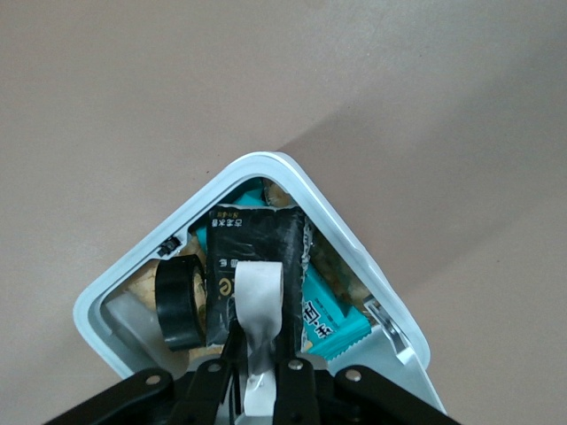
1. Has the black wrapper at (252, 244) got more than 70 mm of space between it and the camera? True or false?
True
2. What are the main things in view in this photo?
A pale container, snack-like packets, a black ring and a gripper
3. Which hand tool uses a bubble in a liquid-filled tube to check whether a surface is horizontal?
A spirit level
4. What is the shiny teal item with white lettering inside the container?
A packet or wrapper
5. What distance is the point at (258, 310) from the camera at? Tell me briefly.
The depth of the point at (258, 310) is 144 mm.
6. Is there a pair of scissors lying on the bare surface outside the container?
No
